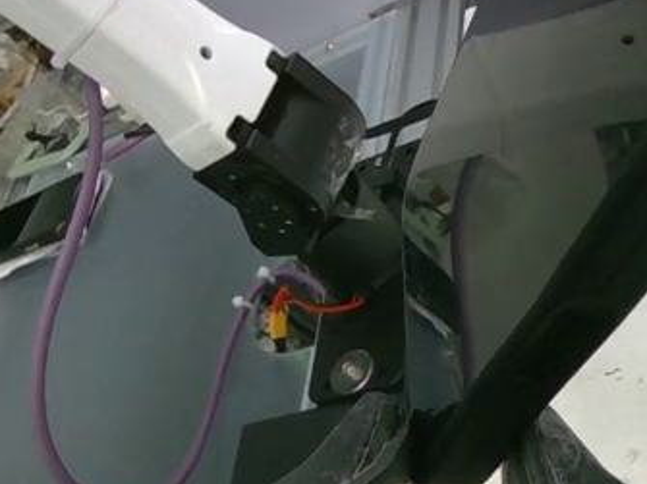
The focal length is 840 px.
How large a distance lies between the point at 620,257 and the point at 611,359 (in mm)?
347

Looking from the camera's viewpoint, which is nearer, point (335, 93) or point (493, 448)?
point (493, 448)

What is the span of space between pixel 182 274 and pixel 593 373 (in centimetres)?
38.6

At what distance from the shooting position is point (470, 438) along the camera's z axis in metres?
0.114

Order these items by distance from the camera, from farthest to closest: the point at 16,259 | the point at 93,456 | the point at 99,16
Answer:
the point at 16,259 → the point at 93,456 → the point at 99,16

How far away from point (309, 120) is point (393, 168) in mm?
135

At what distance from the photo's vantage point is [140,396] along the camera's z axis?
639mm

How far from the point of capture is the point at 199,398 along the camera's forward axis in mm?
594

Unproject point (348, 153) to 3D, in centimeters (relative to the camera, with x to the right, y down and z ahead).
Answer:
(1.6, -4.9, 48.1)

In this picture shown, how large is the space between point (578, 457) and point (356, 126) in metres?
0.390

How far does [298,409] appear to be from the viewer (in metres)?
0.528

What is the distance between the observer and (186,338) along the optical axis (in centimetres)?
64.9

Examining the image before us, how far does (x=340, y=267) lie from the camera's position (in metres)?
0.520

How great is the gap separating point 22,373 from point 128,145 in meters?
0.225

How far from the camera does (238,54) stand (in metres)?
0.453

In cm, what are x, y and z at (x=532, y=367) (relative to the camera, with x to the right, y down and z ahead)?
(2.6, 1.6, 10.1)

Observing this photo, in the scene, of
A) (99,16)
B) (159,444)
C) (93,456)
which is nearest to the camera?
(99,16)

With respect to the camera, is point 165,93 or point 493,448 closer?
point 493,448

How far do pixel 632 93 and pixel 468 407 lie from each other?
0.156ft

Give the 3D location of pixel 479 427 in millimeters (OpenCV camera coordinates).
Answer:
(21, 25, 112)

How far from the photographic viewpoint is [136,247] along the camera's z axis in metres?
0.779

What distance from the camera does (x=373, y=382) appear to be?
494mm

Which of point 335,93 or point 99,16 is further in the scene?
point 335,93
